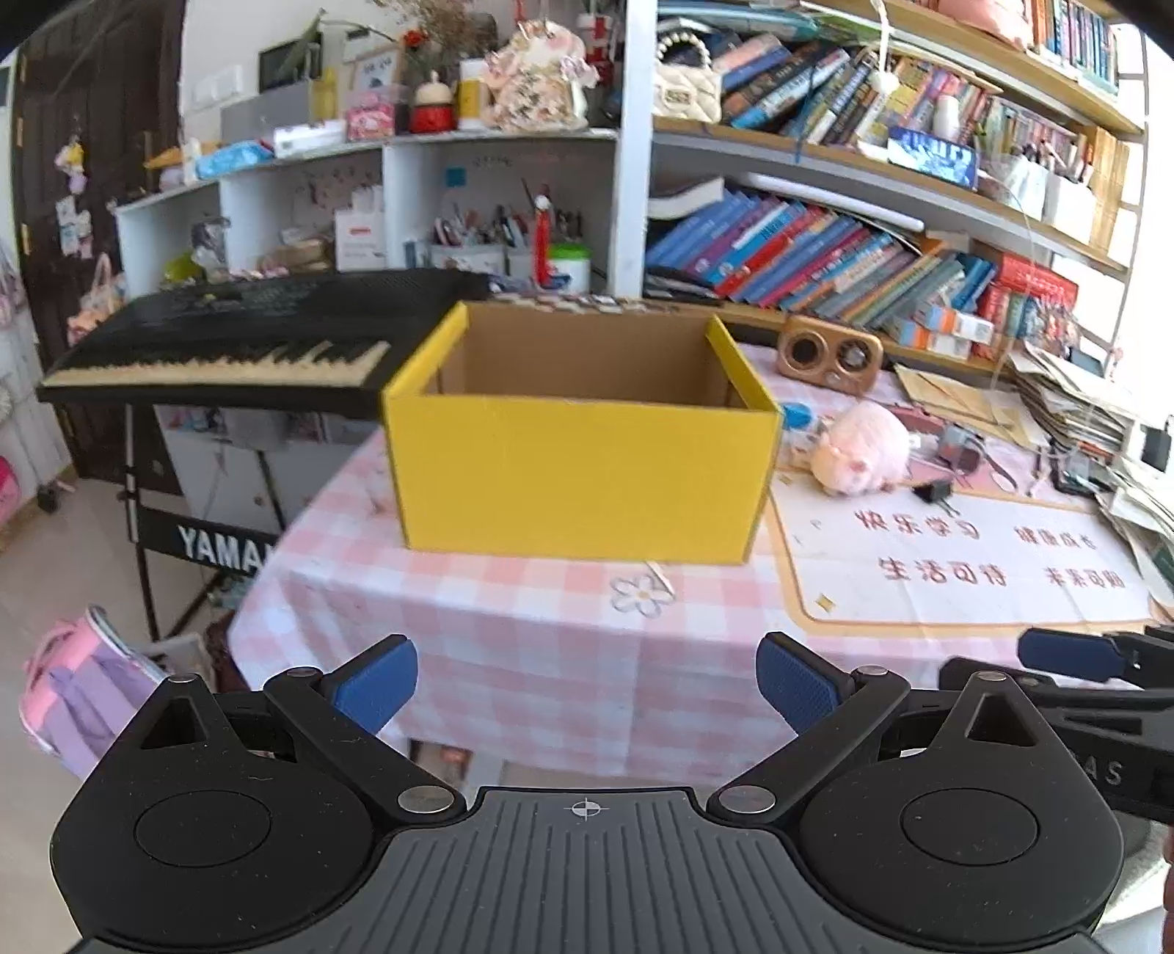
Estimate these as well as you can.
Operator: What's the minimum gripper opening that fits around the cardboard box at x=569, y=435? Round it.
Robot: 24 cm.
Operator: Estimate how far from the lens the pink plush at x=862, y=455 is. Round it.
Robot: 42 cm.
